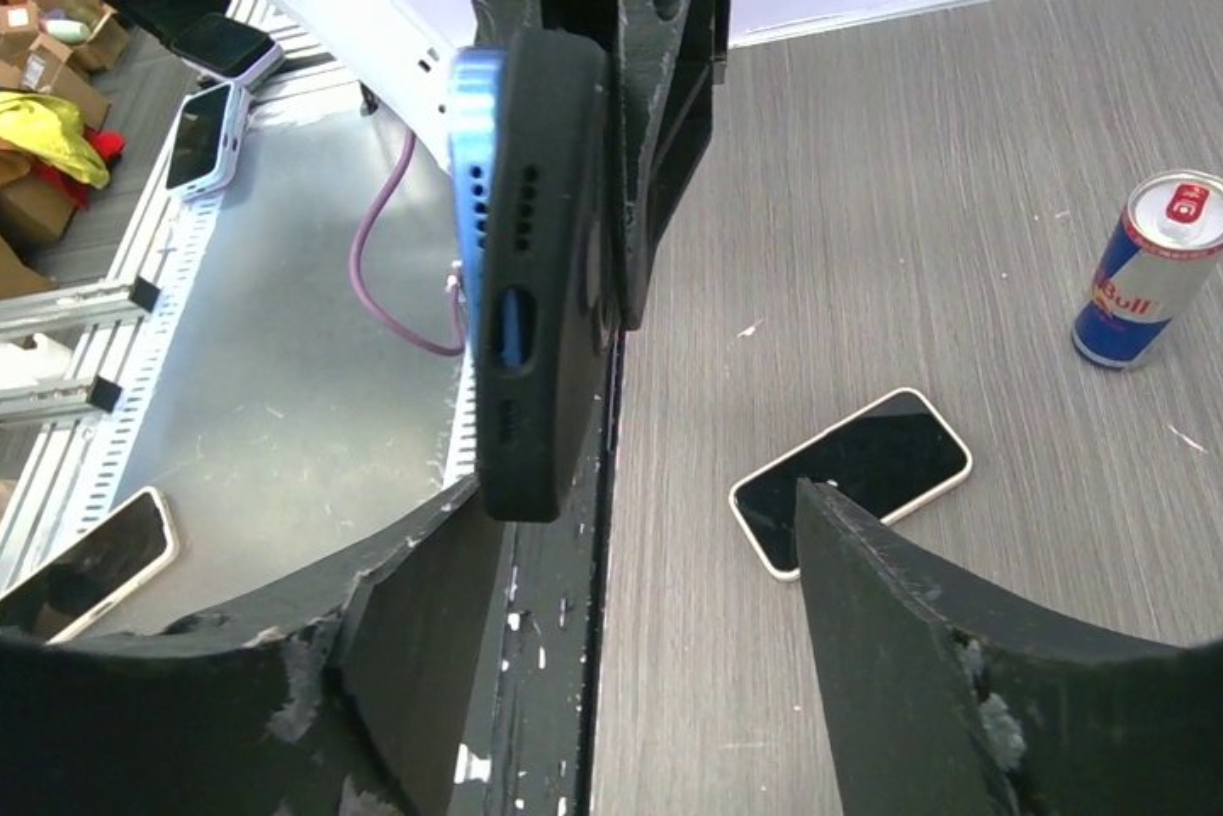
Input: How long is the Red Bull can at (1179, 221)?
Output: 131 mm.
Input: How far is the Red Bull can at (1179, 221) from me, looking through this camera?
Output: 374 mm.
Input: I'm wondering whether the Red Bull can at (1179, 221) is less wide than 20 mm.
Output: No.
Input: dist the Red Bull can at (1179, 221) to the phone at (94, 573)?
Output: 815 mm.
